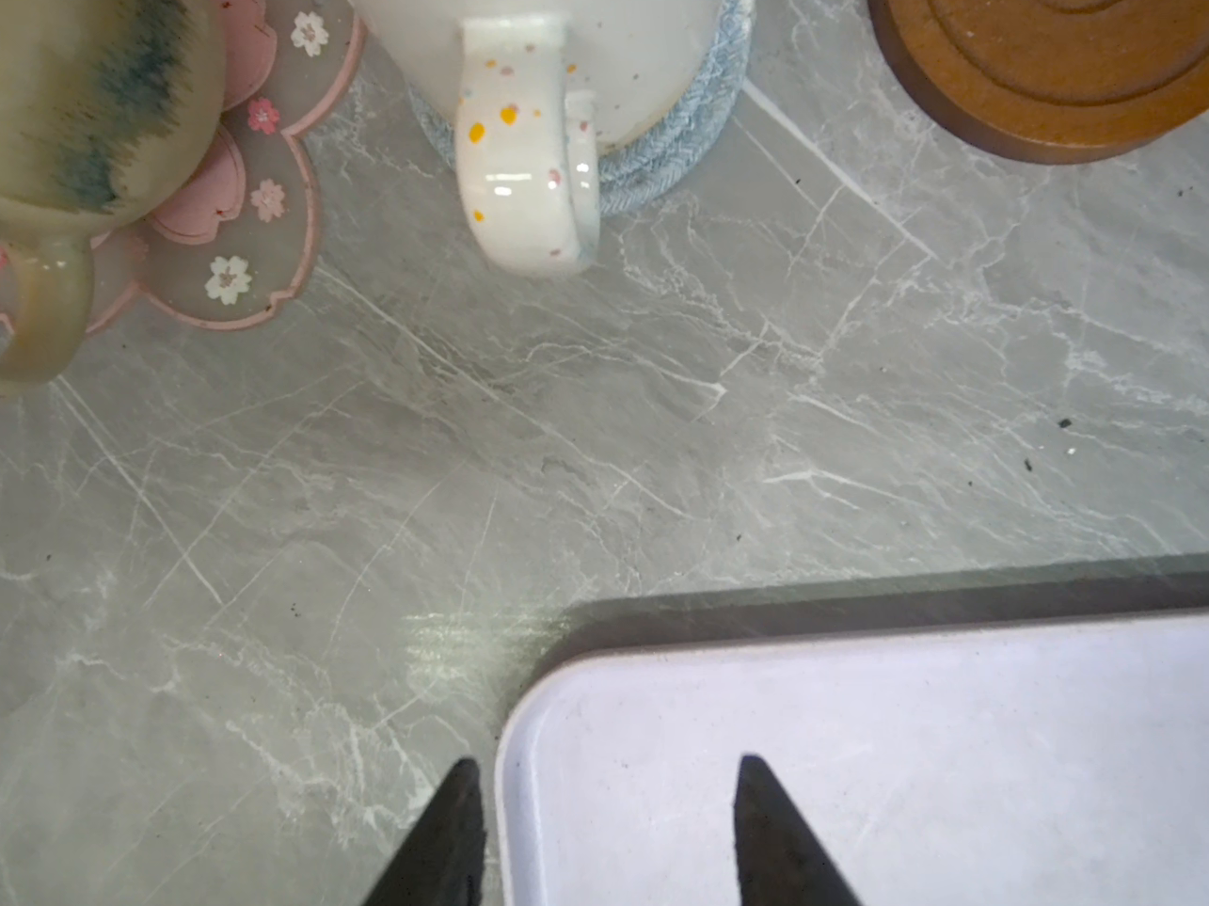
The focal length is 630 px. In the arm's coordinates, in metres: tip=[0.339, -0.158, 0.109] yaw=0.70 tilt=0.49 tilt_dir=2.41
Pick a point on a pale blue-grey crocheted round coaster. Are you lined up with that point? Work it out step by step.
Pale blue-grey crocheted round coaster: at (667, 154)
Going straight down, the gripper lands at: (627, 621)
Offset right in the image ≈ 0.014 m
Offset up in the image ≈ 0.127 m
Image right, in the arm's axes = (cos(yaw), sin(yaw)) = (cos(0.70), sin(0.70)) = (0.765, 0.644)
Image up, in the arm's axes = (-sin(yaw), cos(yaw)) = (-0.644, 0.765)
Move = offset right * image right + offset up * image up = 0.014 * (0.765, 0.644) + 0.127 * (-0.644, 0.765) = (-0.071, 0.106) m
New position = tip + move = (0.339, -0.158) + (-0.071, 0.106) = (0.268, -0.052) m
Distance to move = sqrt((-0.071)^2 + 0.106^2) = 0.128 m
Lined up (within 0.02 m)? 0.128 >= 0.02, so no
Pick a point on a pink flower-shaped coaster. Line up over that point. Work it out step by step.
Pink flower-shaped coaster: at (237, 203)
Going straight down, the gripper lands at: (627, 621)
Offset right in the image ≈ -0.119 m
Offset up in the image ≈ 0.121 m
Image right, in the arm's axes = (cos(yaw), sin(yaw)) = (cos(0.70), sin(0.70)) = (0.765, 0.644)
Image up, in the arm's axes = (-sin(yaw), cos(yaw)) = (-0.644, 0.765)
Move = offset right * image right + offset up * image up = -0.119 * (0.765, 0.644) + 0.121 * (-0.644, 0.765) = (-0.169, 0.016) m
New position = tip + move = (0.339, -0.158) + (-0.169, 0.016) = (0.170, -0.142) m
Distance to move = sqrt((-0.169)^2 + 0.016^2) = 0.170 m
Lined up already (within 0.02 m)? 0.170 >= 0.02, so no
